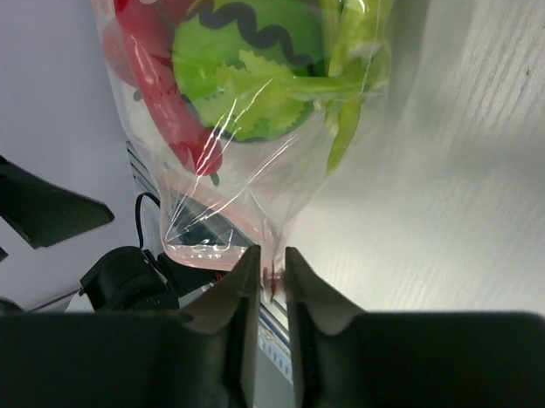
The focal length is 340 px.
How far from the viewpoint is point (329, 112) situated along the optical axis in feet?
0.502

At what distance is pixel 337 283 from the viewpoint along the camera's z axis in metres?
0.272

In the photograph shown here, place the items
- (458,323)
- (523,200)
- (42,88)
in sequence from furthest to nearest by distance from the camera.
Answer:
(42,88) → (523,200) → (458,323)

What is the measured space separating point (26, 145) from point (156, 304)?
1.200 ft

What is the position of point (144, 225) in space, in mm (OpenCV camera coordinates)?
(-282, 47, 755)

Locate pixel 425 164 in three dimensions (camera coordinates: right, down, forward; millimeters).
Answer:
(79, -20, 175)

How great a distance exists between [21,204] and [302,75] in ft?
0.669

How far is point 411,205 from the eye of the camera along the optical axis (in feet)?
0.624

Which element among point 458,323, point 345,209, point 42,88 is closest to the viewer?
point 458,323

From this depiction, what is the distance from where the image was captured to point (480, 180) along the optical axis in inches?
6.11

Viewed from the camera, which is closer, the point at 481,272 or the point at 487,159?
the point at 487,159

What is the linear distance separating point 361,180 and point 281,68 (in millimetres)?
96

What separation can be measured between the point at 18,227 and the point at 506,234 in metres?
0.295

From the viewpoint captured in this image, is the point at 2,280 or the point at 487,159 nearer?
the point at 487,159

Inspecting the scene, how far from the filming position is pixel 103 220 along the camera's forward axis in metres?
0.230

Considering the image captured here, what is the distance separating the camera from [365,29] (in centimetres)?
13.4

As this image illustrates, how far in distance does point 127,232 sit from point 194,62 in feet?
2.171

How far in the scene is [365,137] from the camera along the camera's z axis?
200 mm

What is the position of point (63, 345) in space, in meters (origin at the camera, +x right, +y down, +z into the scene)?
(-0.020, 0.014, 0.033)

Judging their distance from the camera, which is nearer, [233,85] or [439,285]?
[233,85]

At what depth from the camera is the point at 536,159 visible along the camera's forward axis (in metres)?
0.135

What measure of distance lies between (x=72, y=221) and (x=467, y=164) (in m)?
0.240

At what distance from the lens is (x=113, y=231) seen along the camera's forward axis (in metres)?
0.716
